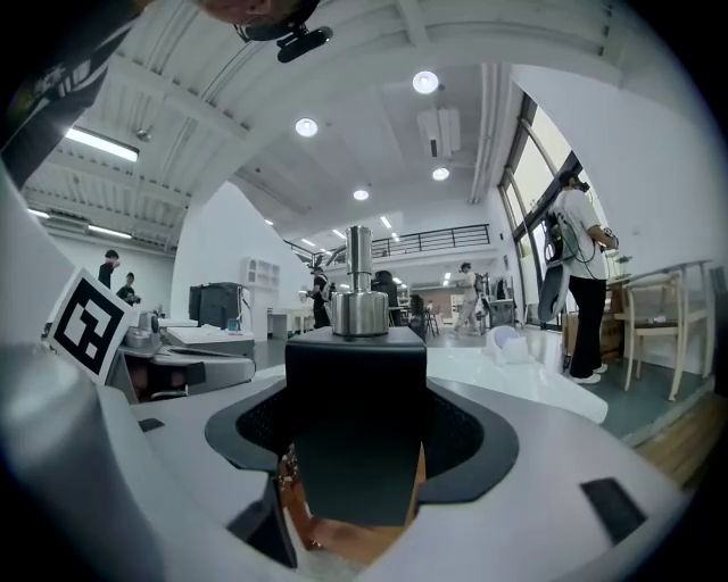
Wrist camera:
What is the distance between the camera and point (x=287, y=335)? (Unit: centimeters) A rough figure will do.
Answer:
389cm.
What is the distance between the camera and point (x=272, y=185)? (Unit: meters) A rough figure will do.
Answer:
5.63m.
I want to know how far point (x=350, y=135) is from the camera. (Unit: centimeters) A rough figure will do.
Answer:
390cm.
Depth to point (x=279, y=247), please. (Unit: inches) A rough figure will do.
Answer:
177in.
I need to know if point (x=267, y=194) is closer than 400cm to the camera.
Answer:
No.
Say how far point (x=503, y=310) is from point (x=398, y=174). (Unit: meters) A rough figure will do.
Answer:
5.42m.
